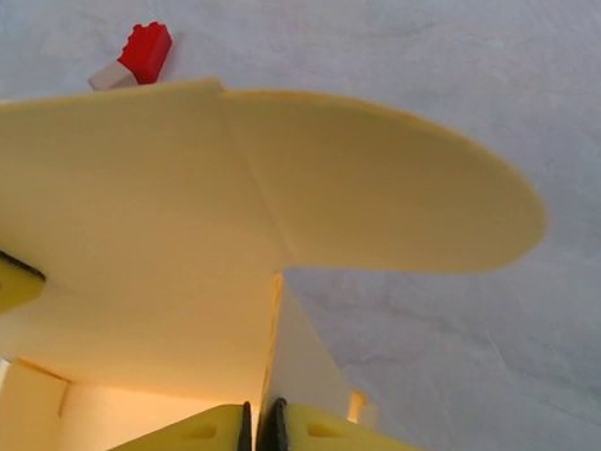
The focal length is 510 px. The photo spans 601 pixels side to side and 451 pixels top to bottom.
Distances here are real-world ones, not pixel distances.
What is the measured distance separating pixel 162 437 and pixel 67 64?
1.621ft

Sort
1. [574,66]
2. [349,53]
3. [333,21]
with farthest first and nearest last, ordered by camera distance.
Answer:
[333,21] > [349,53] > [574,66]

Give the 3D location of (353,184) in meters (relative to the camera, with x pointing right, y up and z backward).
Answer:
(0.007, 0.006, -0.069)

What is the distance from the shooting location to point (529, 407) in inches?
8.97

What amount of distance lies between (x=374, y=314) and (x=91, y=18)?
45.7cm

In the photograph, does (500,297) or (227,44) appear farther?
(227,44)

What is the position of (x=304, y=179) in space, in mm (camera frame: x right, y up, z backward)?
(1, 6, -69)

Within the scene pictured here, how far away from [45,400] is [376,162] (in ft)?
0.743

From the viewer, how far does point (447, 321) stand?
10.16 inches

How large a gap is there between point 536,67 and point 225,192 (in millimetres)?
349

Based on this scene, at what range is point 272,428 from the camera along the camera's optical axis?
0.086 meters

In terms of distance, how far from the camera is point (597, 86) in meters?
0.338

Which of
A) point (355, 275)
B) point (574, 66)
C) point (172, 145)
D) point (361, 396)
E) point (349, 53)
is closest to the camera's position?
point (172, 145)

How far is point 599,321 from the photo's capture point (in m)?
0.247

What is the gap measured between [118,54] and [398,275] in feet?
1.162

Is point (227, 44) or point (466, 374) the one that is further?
point (227, 44)

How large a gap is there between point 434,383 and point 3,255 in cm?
20.4

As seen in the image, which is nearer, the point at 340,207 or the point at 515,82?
the point at 340,207

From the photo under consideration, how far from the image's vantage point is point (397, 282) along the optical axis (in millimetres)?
276

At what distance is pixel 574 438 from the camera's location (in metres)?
0.218

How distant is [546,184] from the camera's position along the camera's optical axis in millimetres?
299

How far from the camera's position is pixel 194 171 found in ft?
0.222

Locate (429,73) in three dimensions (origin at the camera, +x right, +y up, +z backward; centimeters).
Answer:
(9.2, 10.9, -37.4)
